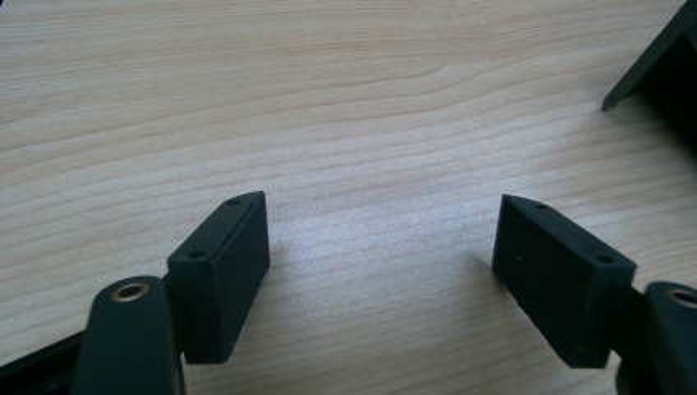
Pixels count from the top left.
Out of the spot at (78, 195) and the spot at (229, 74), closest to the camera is the spot at (78, 195).
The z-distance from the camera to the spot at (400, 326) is 10.2 centimetres.
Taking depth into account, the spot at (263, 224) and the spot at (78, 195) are 7.7 centimetres apart.
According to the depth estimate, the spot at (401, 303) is 10.5 centimetres from the camera.
